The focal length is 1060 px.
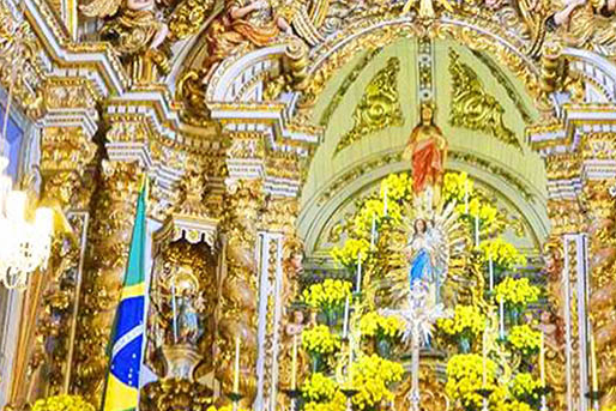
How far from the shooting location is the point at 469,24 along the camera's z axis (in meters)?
12.4

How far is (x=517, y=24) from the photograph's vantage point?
490 inches

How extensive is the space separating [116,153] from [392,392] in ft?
12.0

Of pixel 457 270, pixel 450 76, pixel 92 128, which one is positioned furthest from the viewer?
pixel 450 76

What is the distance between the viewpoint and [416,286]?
36.6ft

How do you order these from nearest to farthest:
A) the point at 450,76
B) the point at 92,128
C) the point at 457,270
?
the point at 92,128, the point at 457,270, the point at 450,76

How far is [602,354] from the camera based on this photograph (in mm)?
10305

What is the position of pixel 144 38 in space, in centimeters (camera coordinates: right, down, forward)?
(-168, -173, 1145)

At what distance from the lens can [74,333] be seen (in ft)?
33.3

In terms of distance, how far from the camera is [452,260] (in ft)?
41.2

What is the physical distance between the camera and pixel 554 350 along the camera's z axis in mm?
11001

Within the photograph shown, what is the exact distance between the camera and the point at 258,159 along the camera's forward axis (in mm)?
11571

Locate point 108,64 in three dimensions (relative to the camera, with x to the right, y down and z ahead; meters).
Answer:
(-1.88, -1.34, 10.49)

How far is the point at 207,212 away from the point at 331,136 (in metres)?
4.46

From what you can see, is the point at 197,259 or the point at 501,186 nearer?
the point at 197,259

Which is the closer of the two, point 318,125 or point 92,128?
point 92,128

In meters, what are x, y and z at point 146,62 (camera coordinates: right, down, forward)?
(-1.66, -1.48, 11.42)

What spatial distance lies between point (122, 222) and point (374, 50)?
15.8 feet

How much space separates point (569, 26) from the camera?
12.0 meters

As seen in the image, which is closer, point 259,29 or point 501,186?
point 259,29

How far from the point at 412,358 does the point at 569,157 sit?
9.92 ft

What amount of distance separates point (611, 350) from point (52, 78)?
19.7 ft

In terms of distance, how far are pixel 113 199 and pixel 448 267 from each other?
3974 mm
